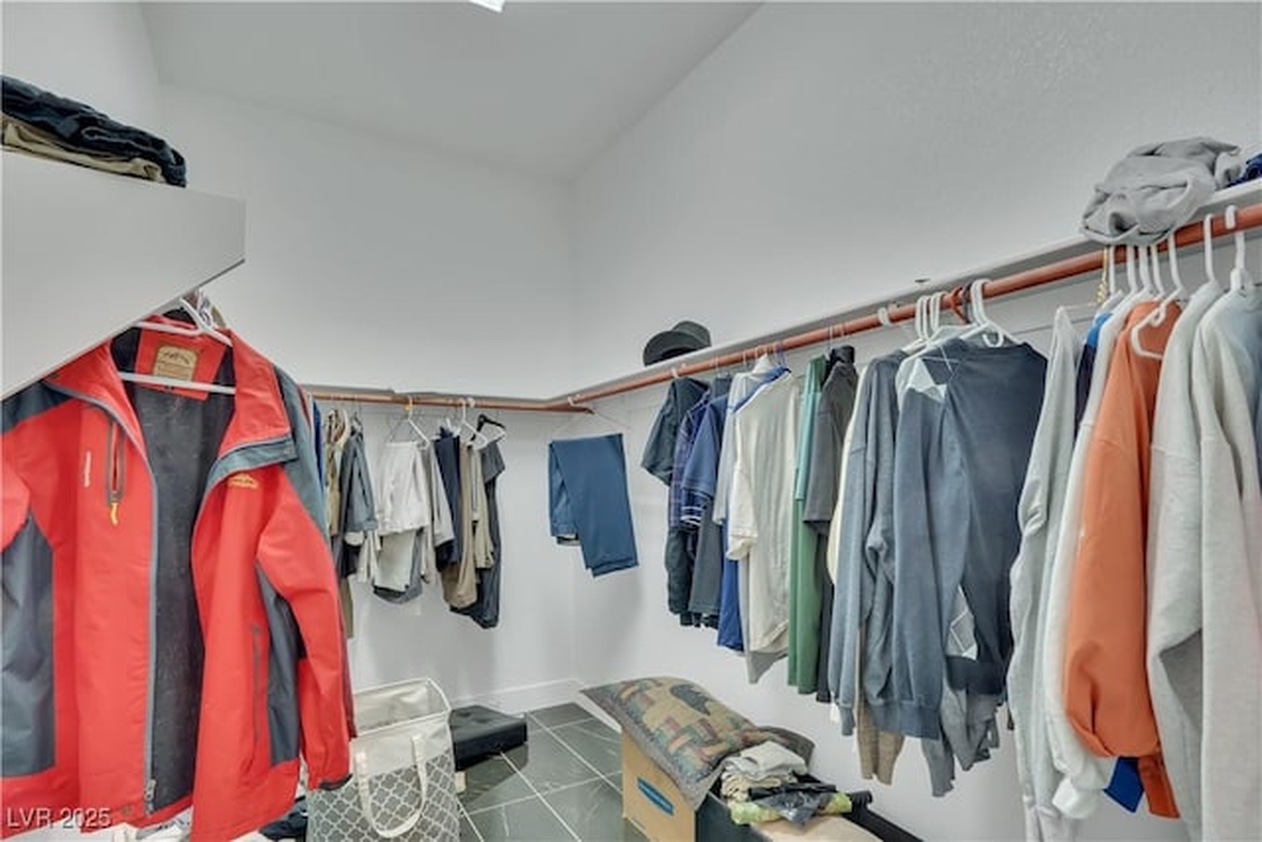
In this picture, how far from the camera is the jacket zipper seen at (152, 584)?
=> 102.3 centimeters
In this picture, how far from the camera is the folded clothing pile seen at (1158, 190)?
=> 105.8 centimeters
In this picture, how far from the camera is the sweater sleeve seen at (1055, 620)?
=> 98.1 centimeters
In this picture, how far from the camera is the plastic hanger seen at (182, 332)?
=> 113.2 centimeters
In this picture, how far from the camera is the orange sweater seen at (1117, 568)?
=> 95.0 centimeters
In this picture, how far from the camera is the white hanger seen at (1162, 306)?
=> 102.1 centimeters
